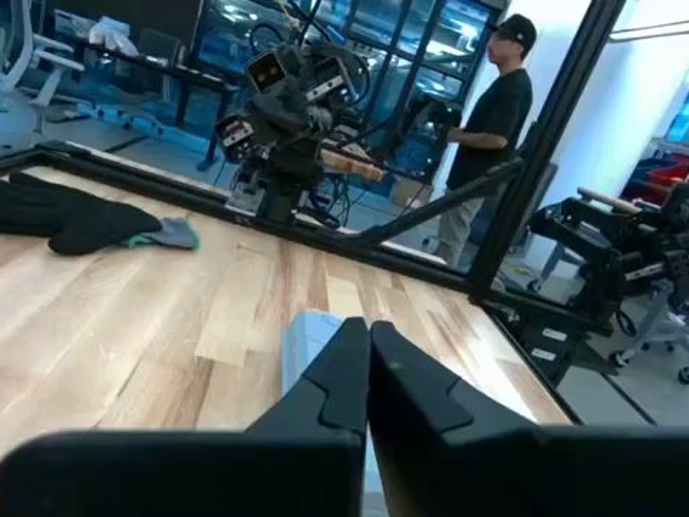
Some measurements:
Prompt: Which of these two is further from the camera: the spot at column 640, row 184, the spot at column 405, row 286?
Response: the spot at column 640, row 184

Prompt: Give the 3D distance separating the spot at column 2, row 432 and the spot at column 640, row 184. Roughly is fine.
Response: 444 cm

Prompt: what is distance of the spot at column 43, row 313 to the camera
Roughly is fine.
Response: 37 cm

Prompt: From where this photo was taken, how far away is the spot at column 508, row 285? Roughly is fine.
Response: 83 cm

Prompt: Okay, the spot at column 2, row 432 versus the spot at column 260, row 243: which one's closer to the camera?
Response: the spot at column 2, row 432

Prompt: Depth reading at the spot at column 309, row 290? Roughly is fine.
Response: 59 cm

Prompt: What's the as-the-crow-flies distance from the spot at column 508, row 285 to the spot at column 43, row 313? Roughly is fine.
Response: 71 cm

